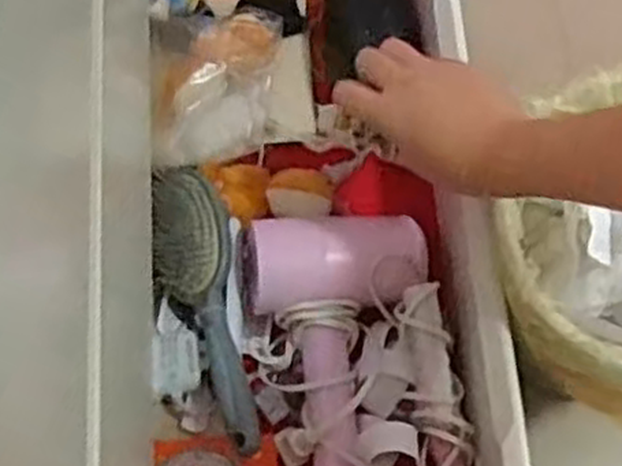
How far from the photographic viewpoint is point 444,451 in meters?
0.65

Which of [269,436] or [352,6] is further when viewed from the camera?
[352,6]

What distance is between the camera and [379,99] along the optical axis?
57.4 centimetres

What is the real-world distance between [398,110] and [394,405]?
0.739 ft

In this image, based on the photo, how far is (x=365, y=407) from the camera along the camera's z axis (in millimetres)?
666

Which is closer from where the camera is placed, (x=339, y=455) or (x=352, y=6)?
(x=339, y=455)

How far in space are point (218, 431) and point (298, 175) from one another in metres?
0.21

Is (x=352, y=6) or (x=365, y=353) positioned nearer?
(x=365, y=353)

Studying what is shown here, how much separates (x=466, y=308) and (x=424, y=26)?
0.840 feet

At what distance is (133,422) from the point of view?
0.67m

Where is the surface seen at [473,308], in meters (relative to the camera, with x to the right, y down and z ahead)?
(0.113, 0.052, 0.628)

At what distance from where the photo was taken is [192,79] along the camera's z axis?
71.1 centimetres

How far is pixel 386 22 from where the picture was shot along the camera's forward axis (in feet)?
2.54

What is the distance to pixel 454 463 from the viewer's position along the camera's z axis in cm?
64.3

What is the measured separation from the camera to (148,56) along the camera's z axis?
0.72 m

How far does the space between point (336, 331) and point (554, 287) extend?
160mm

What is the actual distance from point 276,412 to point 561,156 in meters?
0.32

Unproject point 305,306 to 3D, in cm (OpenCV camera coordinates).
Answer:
(-0.4, 5.5, 67.2)

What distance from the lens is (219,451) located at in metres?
0.65

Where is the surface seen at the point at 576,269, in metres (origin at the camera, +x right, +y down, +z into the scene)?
(0.189, 0.026, 0.640)

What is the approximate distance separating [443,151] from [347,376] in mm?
201
